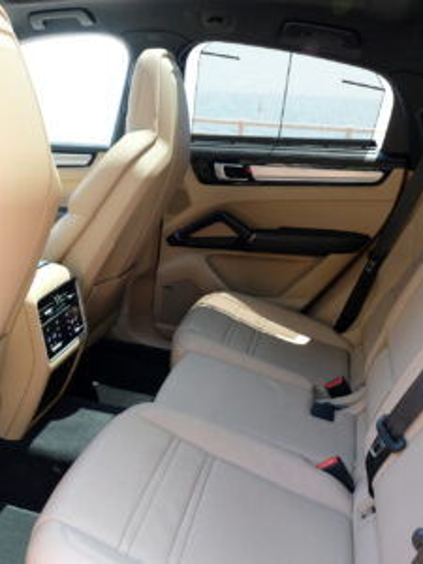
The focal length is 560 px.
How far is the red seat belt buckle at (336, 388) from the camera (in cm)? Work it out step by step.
Endpoints: (325, 392), (349, 383)
Physical size ≈ 6.8 cm
Size in pixels = sqrt((349 - 325)^2 + (392 - 383)^2) = 26 px
Distance from the camera = focal length * physical size / size in pixels = 560 * 6.8 / 26 = 146.5 cm
